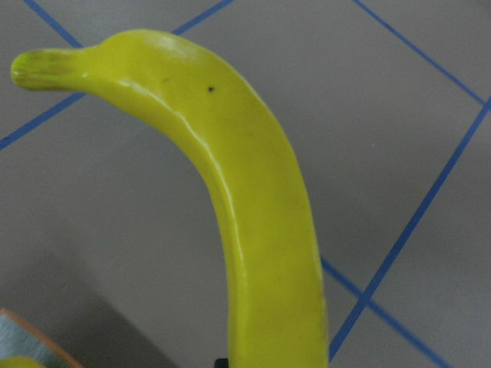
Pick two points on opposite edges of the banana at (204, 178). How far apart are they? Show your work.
Physical size ≈ 15.2 cm
Opposite edges: (101, 43), (327, 339)
Size in the image = √((327 - 101)² + (339 - 43)²) = 372 px
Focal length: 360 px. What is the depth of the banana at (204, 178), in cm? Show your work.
Distance = focal length · physical size / size in the image = 360 · 15.2 / 372 = 14.7 cm
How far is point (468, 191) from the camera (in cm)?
45.8
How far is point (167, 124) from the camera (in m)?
0.143
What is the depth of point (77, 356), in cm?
31.4
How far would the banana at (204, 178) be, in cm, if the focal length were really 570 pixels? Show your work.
Distance = focal length · physical size / size in the image = 570 · 15.2 / 372 = 23.3 cm
